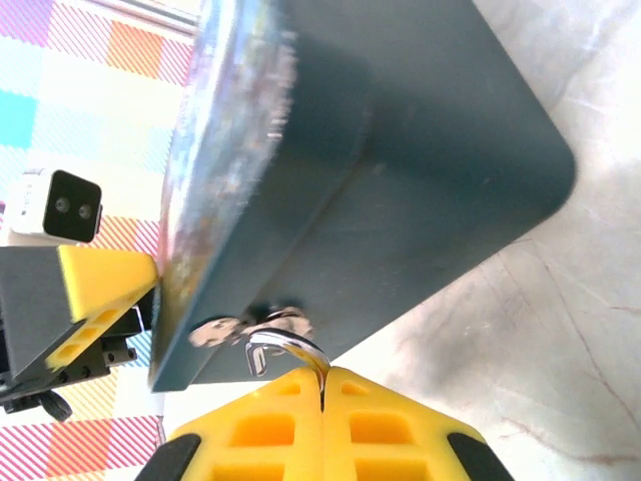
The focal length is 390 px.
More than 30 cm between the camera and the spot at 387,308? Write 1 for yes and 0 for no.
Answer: 0
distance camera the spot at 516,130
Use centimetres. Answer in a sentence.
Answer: The distance between the lens and the spot at 516,130 is 8.2 cm.
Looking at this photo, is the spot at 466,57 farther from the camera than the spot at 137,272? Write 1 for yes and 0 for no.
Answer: 0
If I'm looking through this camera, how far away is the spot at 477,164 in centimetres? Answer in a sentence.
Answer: The depth of the spot at 477,164 is 7.7 cm.
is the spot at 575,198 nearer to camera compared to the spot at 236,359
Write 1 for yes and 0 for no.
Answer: 1
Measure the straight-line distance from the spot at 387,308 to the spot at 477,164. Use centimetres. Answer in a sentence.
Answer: The vector from the spot at 387,308 to the spot at 477,164 has a length of 6.7 cm.
